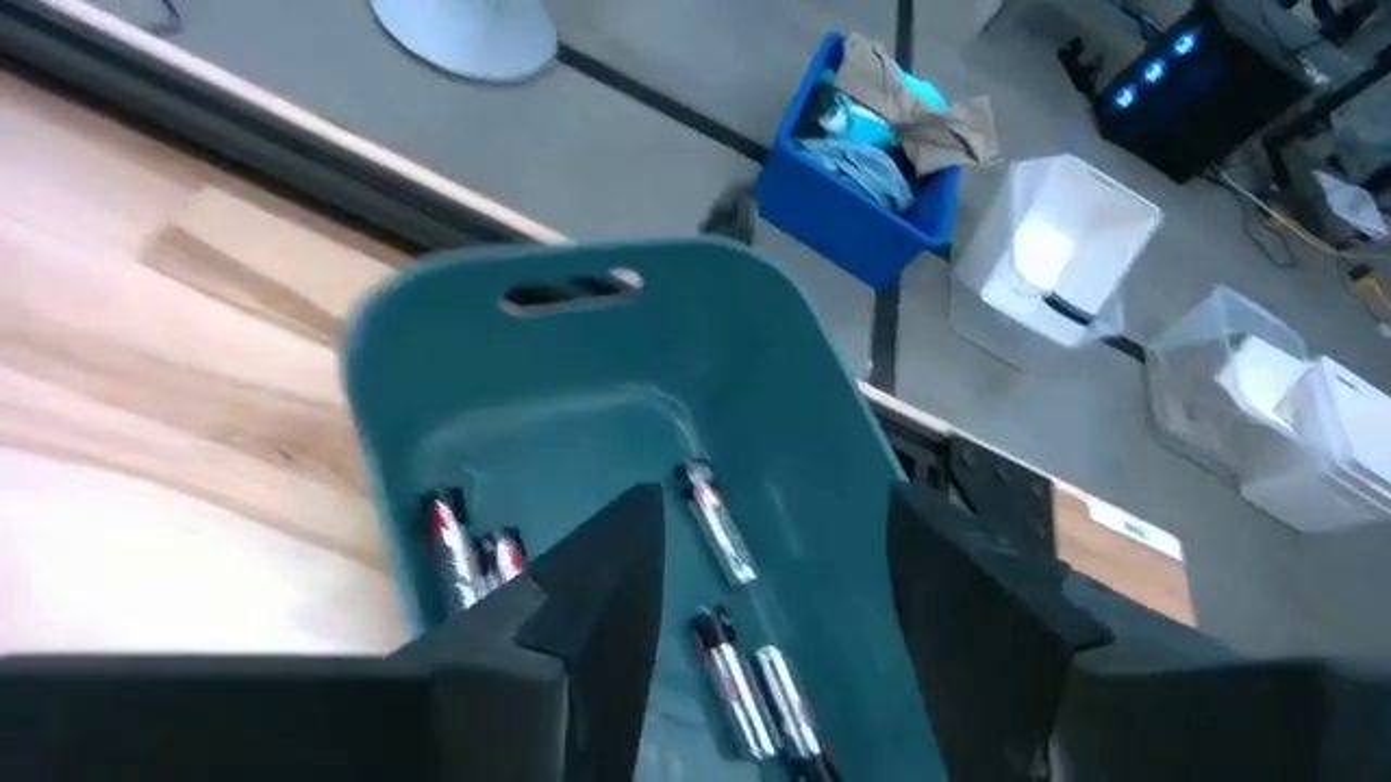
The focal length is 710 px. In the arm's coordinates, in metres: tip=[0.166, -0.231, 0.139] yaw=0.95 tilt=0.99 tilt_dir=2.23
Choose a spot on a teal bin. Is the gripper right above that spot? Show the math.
Teal bin: pixel (557, 368)
Going straight down, the gripper lands at: (562, 680)
Error right in the picture ≈ -0.018 m
Error up in the picture ≈ 0.098 m
Picture right, in the arm's axes = (cos(yaw), sin(yaw)) = (cos(0.95), sin(0.95)) = (0.582, 0.813)
Picture up, in the arm's axes = (-sin(yaw), cos(yaw)) = (-0.813, 0.582)
Move = error right · picture right + error up · picture up = -0.018 · (0.582, 0.813) + 0.098 · (-0.813, 0.582) = (-0.090, 0.042) m
Goal = tip + move = (0.166, -0.231) + (-0.090, 0.042) = (0.076, -0.189) m
Length of the move = √((-0.090)² + 0.042²) = 0.099 m
Lined up (within 0.02 m)? 0.099 ≥ 0.02, so no
